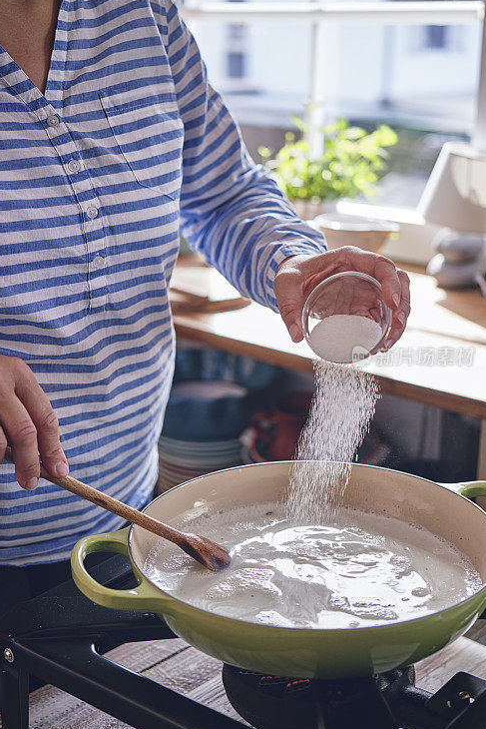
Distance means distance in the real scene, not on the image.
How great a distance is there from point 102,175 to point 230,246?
0.78ft

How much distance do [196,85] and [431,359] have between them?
766 mm

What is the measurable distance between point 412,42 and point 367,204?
47cm

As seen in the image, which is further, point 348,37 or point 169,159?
point 348,37

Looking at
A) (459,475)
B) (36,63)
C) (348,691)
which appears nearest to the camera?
(348,691)

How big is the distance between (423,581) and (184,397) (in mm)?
1621

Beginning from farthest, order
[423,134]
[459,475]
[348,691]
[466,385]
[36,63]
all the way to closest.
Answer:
[423,134] → [459,475] → [466,385] → [36,63] → [348,691]

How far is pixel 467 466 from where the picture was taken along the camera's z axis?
209cm

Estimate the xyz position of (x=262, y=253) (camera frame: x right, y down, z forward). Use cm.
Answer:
(3, -14, 113)

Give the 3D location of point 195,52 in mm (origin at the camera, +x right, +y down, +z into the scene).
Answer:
(-66, -430, 1207)

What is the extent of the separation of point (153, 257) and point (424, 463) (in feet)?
3.42

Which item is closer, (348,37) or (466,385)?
(466,385)

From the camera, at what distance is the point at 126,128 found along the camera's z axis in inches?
42.8

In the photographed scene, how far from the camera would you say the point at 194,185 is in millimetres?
1271

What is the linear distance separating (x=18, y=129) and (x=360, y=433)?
0.53m

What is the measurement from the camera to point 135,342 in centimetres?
111

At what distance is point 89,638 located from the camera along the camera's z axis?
0.76 m

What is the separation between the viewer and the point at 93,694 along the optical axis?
0.71 meters

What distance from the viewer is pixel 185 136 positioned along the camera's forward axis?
123 centimetres

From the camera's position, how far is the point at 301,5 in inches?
105

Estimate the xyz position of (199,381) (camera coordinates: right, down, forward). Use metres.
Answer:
(-0.12, 0.05, 2.49)

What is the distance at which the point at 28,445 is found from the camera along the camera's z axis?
747mm
